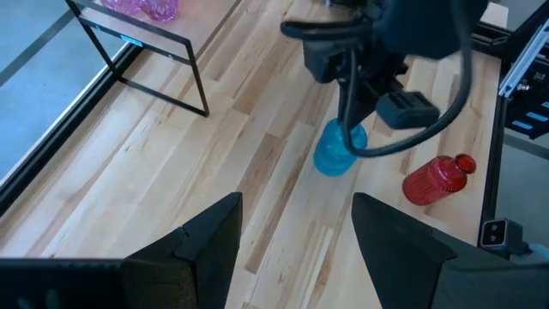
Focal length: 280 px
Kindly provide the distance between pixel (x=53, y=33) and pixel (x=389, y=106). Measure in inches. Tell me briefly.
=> The segment joining pixel (x=53, y=33) and pixel (x=389, y=106) has a length of 85.8 in.
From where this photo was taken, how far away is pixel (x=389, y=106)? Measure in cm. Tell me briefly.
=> From the viewpoint of this photo, pixel (x=389, y=106) is 26.0 cm away.
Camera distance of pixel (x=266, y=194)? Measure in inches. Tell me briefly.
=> The z-distance from the camera to pixel (x=266, y=194) is 18.8 in.
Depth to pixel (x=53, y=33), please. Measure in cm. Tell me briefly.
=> Seen from the camera, pixel (x=53, y=33) lies at a depth of 169.3 cm.
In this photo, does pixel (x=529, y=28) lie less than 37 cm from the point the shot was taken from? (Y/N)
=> N.
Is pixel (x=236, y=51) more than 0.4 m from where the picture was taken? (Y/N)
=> Y.
